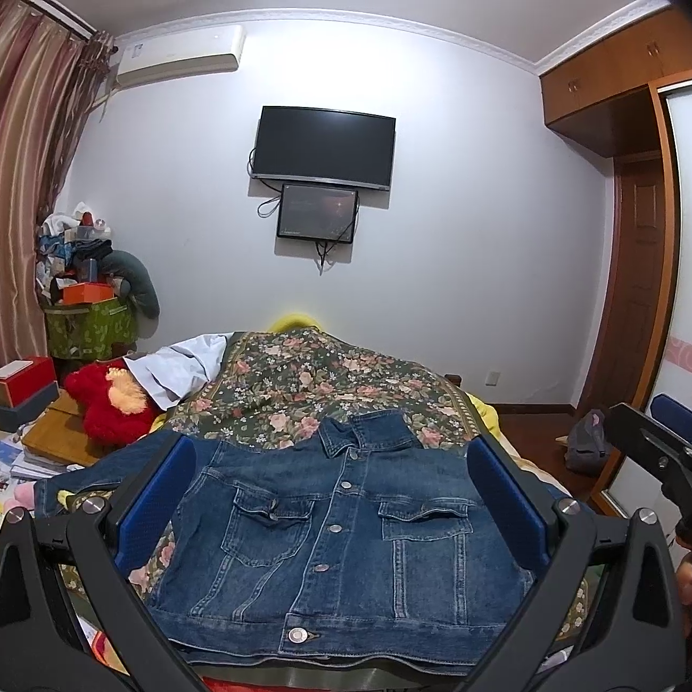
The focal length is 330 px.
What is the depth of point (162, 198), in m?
1.60
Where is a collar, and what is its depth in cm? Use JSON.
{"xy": [378, 431], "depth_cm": 62.1}
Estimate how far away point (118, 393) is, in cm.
64.7
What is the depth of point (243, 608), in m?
0.25
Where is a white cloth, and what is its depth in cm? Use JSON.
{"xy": [171, 373], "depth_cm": 81.5}
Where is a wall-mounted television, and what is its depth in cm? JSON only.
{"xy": [313, 145], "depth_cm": 150.6}
